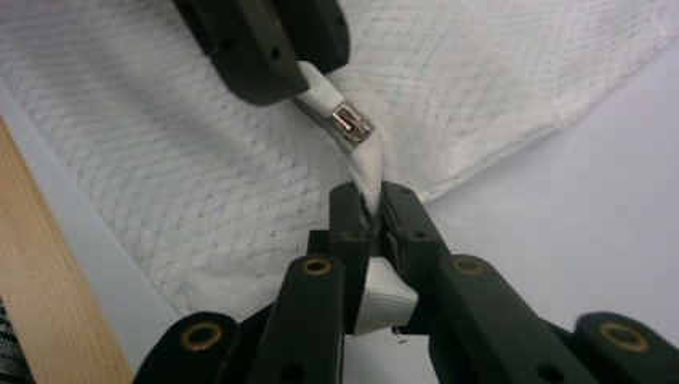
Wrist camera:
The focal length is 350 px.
> Which one is more in the foreground, pixel (x=439, y=31) or pixel (x=319, y=173)?
a: pixel (x=319, y=173)
b: pixel (x=439, y=31)
a
> Distance between pixel (x=439, y=31) and pixel (x=375, y=229) please
a: 11.8 centimetres
b: 23.7 centimetres
a
> Taking 8 centimetres as the threshold, is pixel (x=125, y=21) beyond it from the camera?
a: No
b: Yes
b
> Give me the depth of pixel (x=375, y=229).
a: 2.0 centimetres
b: 4.3 centimetres
c: 19.3 centimetres
d: 9.1 centimetres
d
> Nearer to camera: pixel (x=249, y=146), or pixel (x=207, y=285)?
a: pixel (x=207, y=285)
b: pixel (x=249, y=146)
a
> Kindly provide the distance between pixel (x=125, y=21) and pixel (x=319, y=173).
a: 6.7 centimetres
b: 12.4 centimetres
c: 3.6 centimetres
d: 22.8 centimetres
b
> Say the depth of pixel (x=132, y=221).
a: 12.7 centimetres
b: 27.6 centimetres
a
